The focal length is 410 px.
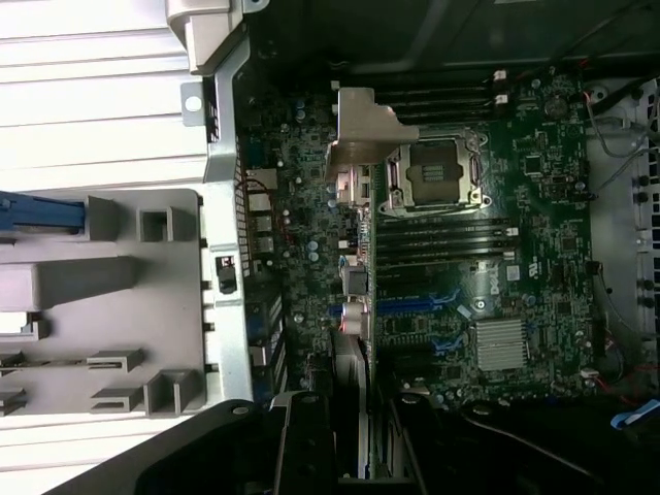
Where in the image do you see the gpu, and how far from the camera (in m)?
[363, 129], 0.117 m

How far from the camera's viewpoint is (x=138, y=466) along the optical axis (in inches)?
3.00

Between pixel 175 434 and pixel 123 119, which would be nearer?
pixel 175 434

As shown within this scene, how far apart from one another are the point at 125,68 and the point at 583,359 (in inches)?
19.83

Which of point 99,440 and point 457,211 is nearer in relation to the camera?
point 457,211

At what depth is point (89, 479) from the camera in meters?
0.073

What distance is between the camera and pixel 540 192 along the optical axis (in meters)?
0.365

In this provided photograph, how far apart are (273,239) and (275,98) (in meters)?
0.125

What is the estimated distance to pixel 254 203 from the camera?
1.092 feet

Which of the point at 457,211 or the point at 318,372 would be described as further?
the point at 457,211

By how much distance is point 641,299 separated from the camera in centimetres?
38.2

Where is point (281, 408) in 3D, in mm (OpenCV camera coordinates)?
(-13, 42, 109)

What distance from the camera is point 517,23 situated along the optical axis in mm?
289

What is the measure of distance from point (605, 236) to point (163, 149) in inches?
16.67

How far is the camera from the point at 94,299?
0.377 metres

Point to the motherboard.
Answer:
[516,258]

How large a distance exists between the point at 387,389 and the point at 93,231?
314 mm

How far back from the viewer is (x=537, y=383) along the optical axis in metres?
0.371

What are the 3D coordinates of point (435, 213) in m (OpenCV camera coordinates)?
(0.095, -0.035, 0.362)
